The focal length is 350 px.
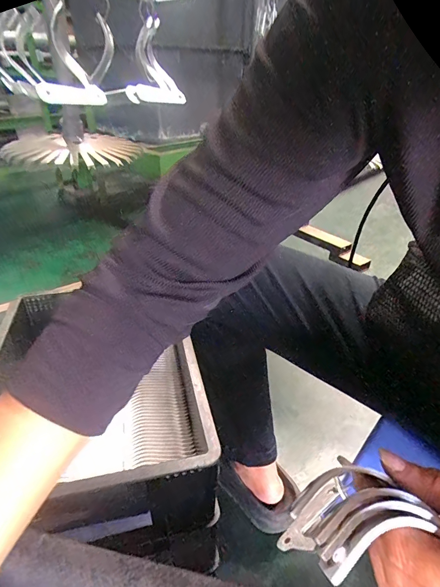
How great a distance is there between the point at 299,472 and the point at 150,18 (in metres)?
0.763

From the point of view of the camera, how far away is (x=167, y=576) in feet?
0.678

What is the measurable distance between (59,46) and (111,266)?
0.307 meters

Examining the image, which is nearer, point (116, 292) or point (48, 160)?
point (116, 292)

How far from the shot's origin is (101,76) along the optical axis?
412mm

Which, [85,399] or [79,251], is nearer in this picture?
[85,399]

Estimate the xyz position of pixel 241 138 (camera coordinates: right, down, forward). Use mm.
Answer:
(13, -94, 216)

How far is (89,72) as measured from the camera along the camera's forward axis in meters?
0.405

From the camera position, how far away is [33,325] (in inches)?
21.49

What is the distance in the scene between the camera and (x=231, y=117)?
0.688 feet

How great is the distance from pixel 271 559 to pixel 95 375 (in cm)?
48.9

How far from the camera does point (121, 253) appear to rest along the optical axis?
225 mm

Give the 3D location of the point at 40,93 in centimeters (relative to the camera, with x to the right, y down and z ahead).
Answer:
(-18.5, -20.7, 36.6)

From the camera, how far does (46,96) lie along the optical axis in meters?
0.374

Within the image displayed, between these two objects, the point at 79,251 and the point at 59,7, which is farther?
the point at 79,251

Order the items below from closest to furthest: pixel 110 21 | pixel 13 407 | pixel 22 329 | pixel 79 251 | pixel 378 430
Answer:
pixel 13 407
pixel 110 21
pixel 378 430
pixel 22 329
pixel 79 251

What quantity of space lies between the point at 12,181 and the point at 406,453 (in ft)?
5.794

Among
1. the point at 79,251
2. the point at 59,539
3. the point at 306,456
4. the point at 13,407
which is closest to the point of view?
the point at 13,407

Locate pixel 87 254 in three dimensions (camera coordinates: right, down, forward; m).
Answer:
(-0.516, -0.150, 1.372)

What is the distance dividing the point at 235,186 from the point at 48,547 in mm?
255

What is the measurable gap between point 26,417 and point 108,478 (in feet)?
0.435

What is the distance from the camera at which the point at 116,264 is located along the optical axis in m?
0.224

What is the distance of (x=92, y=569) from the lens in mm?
211
